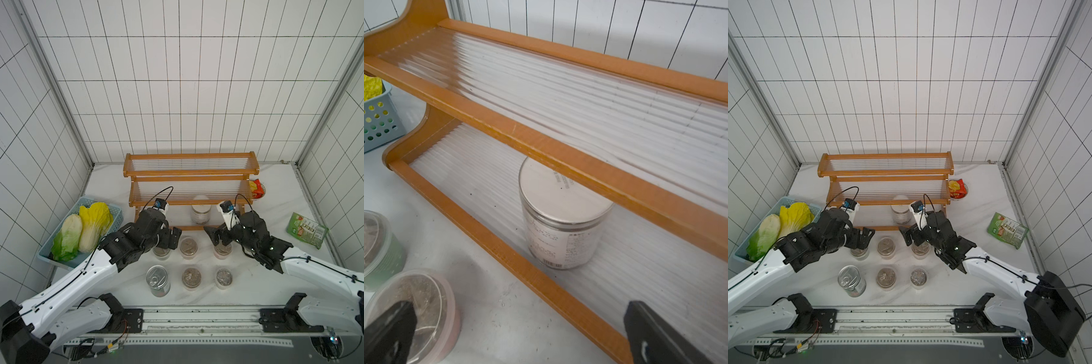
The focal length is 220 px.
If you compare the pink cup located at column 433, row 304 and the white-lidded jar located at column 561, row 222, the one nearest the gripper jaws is the white-lidded jar.
